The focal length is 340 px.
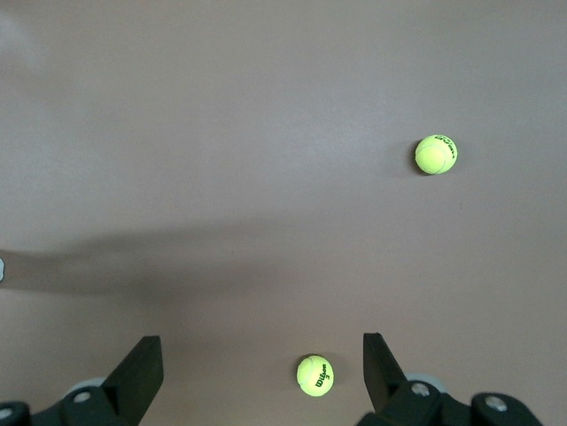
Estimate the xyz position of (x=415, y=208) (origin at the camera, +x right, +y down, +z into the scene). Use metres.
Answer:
(0.239, -0.011, 0.629)

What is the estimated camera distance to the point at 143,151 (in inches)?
24.33

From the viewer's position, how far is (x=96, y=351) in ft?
2.190

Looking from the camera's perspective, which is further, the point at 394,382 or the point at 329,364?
the point at 329,364

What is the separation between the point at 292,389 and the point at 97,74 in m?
0.692

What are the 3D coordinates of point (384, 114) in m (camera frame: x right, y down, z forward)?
(0.176, -0.178, 0.608)

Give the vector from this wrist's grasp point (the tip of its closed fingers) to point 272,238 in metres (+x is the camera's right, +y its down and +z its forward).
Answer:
(-0.014, -0.015, 0.474)

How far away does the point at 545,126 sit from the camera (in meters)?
0.609

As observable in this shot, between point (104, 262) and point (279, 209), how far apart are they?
1.138ft

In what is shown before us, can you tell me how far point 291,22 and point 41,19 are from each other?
17.12 inches

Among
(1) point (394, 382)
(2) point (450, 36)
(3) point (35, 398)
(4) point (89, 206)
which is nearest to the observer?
(1) point (394, 382)

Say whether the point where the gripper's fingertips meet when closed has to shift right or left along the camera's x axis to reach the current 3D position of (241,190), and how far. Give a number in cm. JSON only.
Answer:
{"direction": "left", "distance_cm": 7.0}

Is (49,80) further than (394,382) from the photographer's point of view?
Yes

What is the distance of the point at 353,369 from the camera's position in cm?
67.1

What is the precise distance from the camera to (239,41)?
1.947 ft

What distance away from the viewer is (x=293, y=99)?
606 mm

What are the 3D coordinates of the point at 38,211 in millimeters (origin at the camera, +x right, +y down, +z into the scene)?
(-460, -5, 632)

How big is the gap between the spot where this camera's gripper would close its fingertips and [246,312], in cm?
51.4

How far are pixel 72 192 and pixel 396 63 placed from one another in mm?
629

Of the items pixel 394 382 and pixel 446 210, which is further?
pixel 446 210

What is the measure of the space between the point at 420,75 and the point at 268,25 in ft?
0.915

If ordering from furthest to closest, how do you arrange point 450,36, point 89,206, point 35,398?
point 35,398
point 89,206
point 450,36

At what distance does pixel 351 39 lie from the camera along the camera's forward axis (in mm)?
592

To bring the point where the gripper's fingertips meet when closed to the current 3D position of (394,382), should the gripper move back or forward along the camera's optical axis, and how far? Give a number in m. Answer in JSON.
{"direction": "back", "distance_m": 0.050}

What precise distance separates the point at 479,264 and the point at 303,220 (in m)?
0.343

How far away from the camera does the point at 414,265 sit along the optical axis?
643 mm

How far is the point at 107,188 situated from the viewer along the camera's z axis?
2.056 ft
